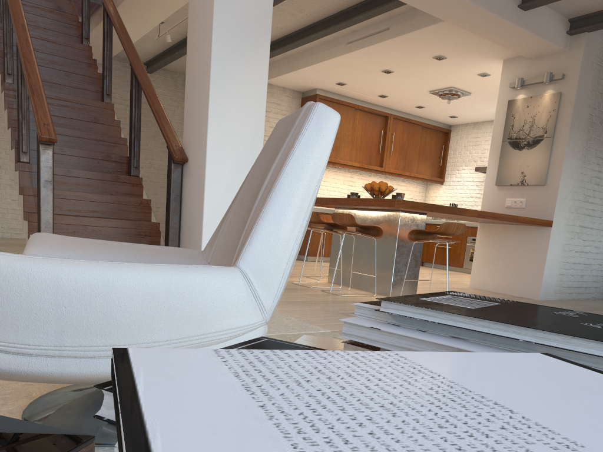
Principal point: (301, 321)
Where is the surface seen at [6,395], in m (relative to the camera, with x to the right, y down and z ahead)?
(-0.98, 0.24, 1.70)

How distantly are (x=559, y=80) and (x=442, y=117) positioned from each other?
13.4 ft

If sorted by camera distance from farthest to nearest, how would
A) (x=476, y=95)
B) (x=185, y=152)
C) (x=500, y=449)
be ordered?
(x=476, y=95) → (x=185, y=152) → (x=500, y=449)

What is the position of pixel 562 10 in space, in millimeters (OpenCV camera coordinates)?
(2712, -3236, 5342)

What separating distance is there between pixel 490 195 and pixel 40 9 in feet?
19.7

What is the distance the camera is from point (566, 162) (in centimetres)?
574

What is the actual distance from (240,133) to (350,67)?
4.22 meters

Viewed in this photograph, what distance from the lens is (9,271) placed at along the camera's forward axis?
1056mm

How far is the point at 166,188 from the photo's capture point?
3.94 meters

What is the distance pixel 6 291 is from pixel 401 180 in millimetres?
10104

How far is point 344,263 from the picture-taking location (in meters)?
5.64

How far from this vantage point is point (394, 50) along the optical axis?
6287 millimetres

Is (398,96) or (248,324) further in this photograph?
(398,96)

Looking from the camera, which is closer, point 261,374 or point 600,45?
point 261,374

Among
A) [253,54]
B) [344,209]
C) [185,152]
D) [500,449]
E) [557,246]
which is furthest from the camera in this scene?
[557,246]

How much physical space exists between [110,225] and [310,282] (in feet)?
7.54

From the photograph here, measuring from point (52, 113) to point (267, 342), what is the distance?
5356 mm

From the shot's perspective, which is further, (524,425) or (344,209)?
(344,209)

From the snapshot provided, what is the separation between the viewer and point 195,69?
144 inches

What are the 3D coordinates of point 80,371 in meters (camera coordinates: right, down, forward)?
(-0.49, 0.11, 1.13)

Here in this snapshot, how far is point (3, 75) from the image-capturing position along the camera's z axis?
4941 mm

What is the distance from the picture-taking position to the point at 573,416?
231 mm

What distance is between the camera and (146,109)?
4.36 meters
